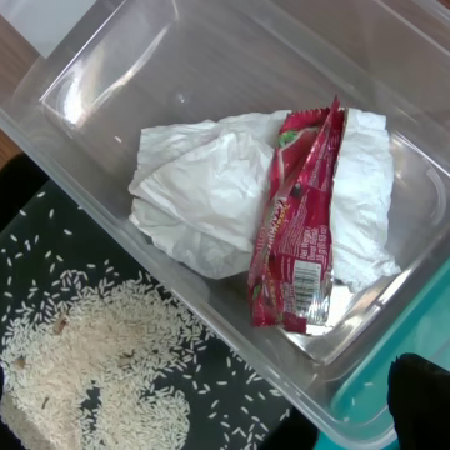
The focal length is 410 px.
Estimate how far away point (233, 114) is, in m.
0.301
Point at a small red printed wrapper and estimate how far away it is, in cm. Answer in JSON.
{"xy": [291, 256], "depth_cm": 24.0}
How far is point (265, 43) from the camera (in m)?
0.302
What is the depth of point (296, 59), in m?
0.298
